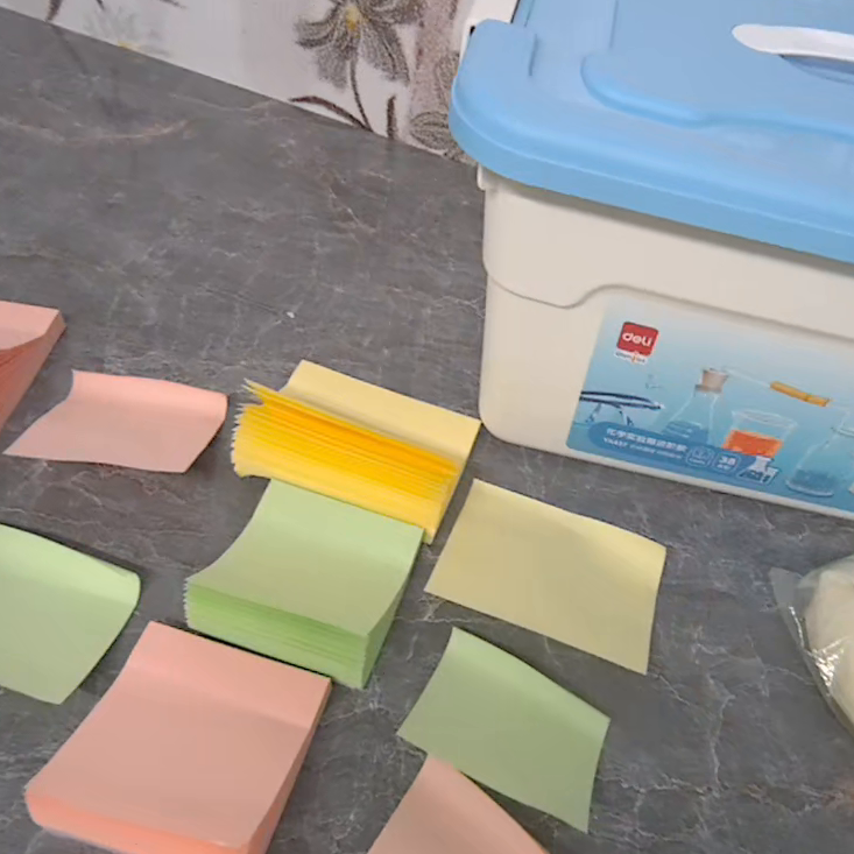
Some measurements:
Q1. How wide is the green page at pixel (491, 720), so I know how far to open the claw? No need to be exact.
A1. roughly 5 cm

